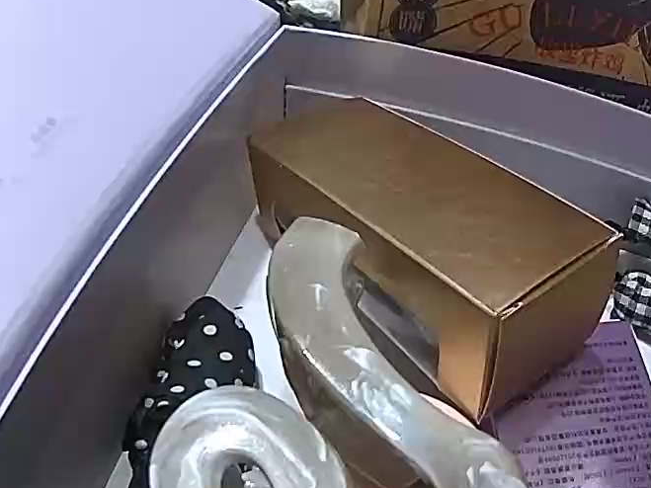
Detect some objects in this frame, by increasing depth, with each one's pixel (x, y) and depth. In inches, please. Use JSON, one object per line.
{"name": "gold cardboard box", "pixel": [506, 280], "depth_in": 4.6}
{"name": "black polka dot fabric", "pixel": [208, 347], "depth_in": 5.7}

